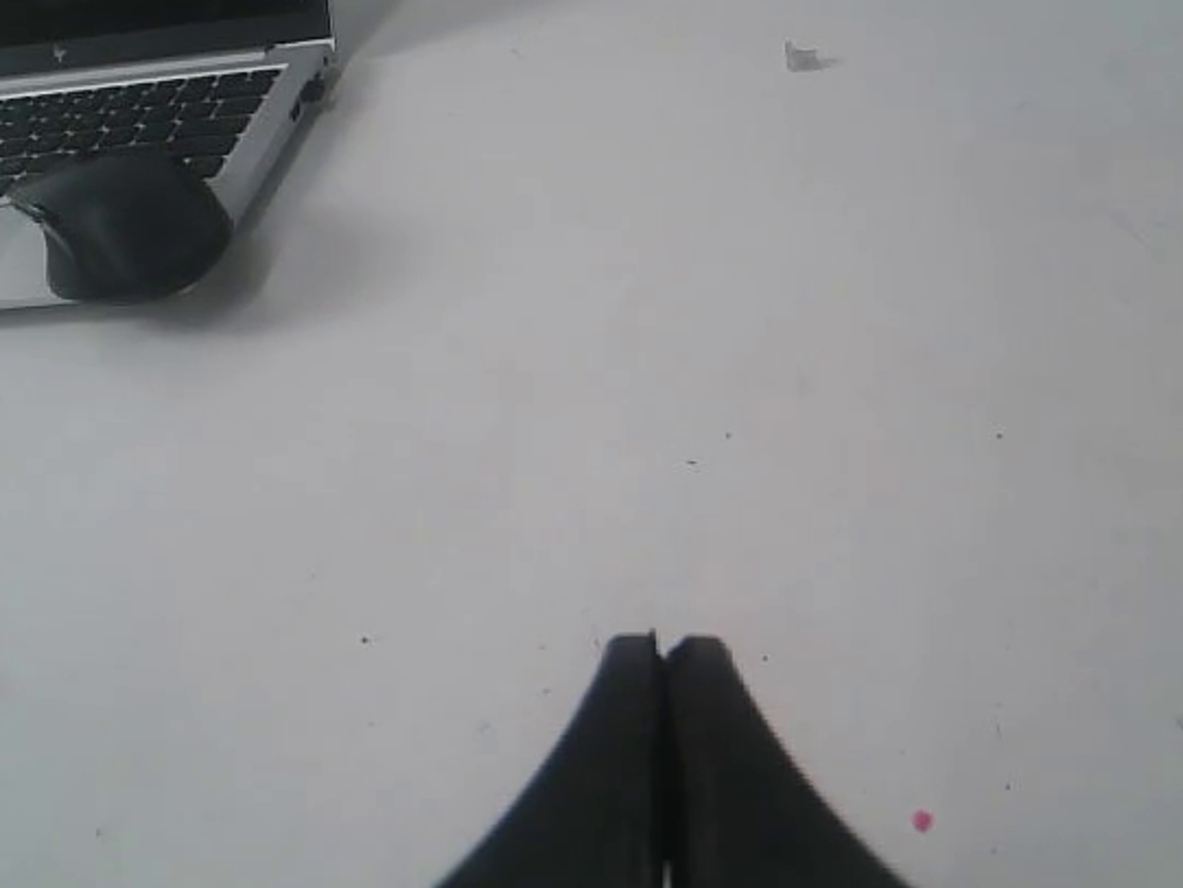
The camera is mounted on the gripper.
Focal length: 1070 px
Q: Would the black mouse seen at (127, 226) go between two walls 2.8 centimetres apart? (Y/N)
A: N
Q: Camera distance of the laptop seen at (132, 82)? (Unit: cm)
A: Approximately 53.3 centimetres.
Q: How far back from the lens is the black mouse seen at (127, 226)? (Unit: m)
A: The depth is 0.381 metres.
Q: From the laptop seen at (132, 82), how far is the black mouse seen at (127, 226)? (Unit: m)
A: 0.194 metres
